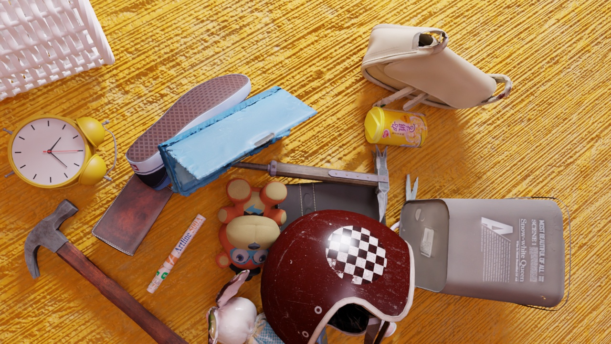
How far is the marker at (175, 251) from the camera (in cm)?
72.2
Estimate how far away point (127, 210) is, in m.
0.680
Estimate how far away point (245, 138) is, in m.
0.625
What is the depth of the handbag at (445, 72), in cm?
78.1
